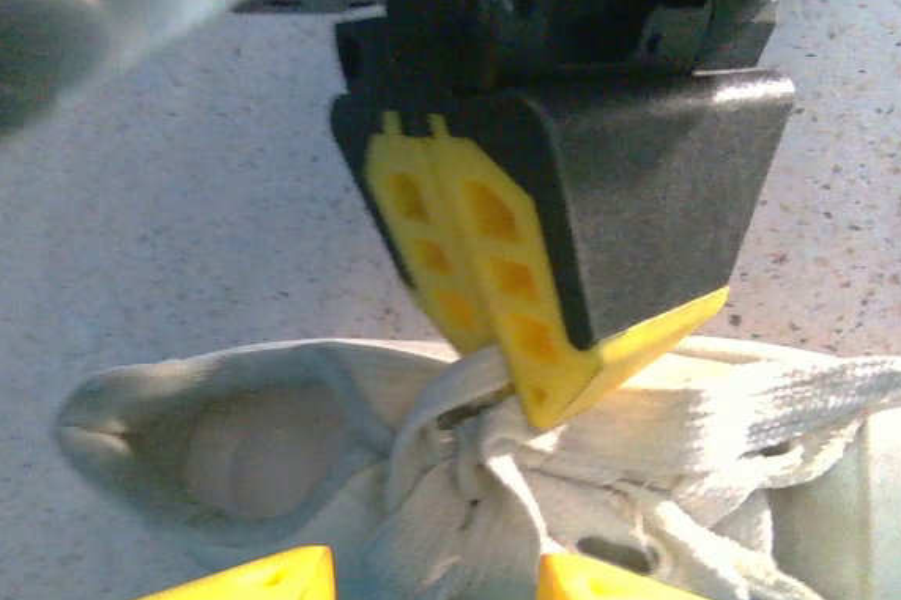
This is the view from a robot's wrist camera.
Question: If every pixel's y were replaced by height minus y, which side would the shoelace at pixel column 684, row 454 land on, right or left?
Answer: Right.

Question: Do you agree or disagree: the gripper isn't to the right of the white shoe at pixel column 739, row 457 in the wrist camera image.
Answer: Agree.

